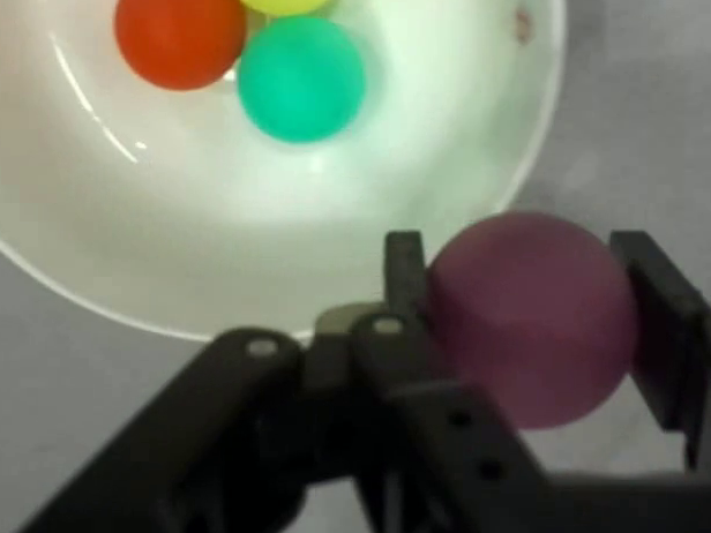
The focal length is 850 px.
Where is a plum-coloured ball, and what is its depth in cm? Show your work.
Pixel: (534, 330)
Edge pixels: (458, 236), (614, 391)
Span in pixels = sqrt((614 - 458)^2 + (391 - 236)^2) = 220 px
True span ≈ 3.8 cm
Distance from the camera = focal length * true span / span in pixels = 850 * 3.8 / 220 = 14.7 cm
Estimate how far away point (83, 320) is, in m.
0.34
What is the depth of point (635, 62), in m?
0.28
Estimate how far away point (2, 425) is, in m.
0.37
